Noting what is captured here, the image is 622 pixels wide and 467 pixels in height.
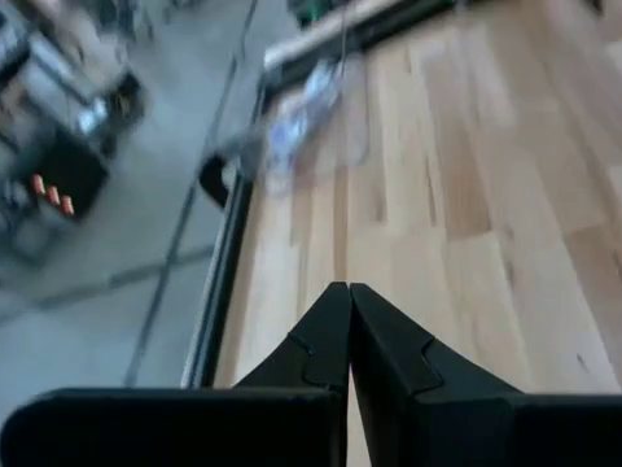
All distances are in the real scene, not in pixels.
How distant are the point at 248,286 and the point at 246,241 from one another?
0.222 feet

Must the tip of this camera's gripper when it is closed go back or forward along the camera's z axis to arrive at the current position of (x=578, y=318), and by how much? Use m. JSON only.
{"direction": "forward", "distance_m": 0.165}

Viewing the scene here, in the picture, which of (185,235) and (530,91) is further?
(185,235)

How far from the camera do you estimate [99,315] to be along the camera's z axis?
2312mm

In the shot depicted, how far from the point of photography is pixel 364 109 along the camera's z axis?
545mm

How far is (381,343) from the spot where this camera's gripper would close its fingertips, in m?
0.04

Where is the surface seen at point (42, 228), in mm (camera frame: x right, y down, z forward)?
(-2155, -36, 3333)

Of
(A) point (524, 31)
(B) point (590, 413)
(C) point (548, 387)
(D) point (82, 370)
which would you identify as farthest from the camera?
(D) point (82, 370)

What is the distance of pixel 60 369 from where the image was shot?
220.1 cm

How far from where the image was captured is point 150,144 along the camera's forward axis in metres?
3.47

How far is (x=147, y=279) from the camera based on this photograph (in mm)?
2274

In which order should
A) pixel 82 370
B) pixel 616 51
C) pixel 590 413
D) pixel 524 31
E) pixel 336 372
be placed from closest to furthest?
pixel 590 413, pixel 336 372, pixel 616 51, pixel 524 31, pixel 82 370

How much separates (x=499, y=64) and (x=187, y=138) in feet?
9.78

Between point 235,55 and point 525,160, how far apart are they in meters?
3.60

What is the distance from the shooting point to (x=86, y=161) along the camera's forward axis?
334.2 cm

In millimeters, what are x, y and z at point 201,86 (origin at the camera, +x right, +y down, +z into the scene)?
(-959, -1287, 3673)

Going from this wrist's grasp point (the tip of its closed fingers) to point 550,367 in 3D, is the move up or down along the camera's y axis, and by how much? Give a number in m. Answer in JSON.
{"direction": "down", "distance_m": 0.066}

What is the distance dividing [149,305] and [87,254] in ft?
3.51

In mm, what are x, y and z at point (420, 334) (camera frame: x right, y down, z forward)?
(20, 19, 78)

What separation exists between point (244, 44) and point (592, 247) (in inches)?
147.94

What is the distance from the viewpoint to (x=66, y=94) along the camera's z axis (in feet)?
13.83

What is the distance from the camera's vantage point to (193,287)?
6.598 feet

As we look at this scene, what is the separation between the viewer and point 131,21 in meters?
5.12

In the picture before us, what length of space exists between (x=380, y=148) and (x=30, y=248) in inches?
140.73

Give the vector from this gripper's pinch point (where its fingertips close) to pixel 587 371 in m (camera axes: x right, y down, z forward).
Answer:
(0.160, 0.065, 0.145)

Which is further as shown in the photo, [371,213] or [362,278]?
[371,213]

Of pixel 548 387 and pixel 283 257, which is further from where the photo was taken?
pixel 283 257
